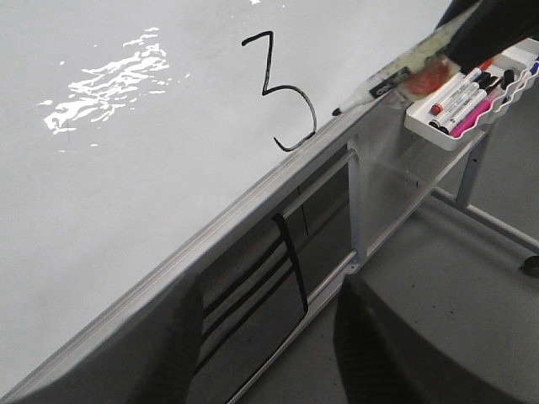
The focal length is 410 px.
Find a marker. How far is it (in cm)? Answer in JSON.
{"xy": [416, 58], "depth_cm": 24.7}
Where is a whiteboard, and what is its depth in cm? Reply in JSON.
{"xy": [139, 124], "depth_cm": 32.2}
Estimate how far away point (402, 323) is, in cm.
8.8
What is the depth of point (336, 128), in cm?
41.2
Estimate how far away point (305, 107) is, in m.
0.396
